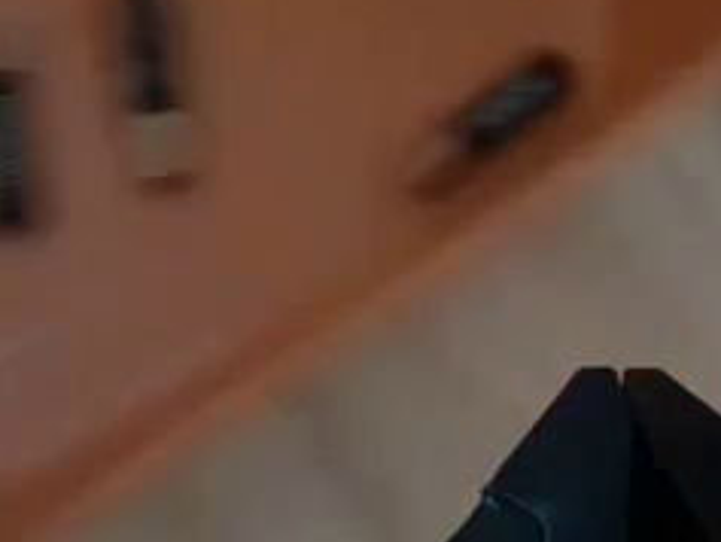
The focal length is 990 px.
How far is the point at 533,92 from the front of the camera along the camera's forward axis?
21.0 centimetres

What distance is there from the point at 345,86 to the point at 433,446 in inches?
3.07

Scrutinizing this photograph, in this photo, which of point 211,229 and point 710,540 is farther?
point 211,229

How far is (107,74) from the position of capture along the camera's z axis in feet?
0.703

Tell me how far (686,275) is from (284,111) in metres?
0.094

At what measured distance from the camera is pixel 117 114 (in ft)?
0.698

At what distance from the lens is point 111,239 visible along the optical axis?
209 mm

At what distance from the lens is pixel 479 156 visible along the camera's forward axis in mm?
211

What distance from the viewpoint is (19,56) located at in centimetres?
21.5

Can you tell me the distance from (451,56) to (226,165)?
5.4 cm

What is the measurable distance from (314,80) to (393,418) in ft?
0.240

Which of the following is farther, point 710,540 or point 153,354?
point 153,354

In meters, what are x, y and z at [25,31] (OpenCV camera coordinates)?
(-0.068, -0.050, 0.216)

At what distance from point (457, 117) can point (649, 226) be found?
49 millimetres

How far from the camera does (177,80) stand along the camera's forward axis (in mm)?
214

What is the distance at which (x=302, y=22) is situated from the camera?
0.709 feet

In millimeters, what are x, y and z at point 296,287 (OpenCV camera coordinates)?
(-12, 3, 206)

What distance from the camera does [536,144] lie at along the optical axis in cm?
21.1

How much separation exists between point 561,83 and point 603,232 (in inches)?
1.34

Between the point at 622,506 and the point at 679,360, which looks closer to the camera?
the point at 622,506

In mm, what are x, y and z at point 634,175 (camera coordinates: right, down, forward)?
(61, -21, 214)
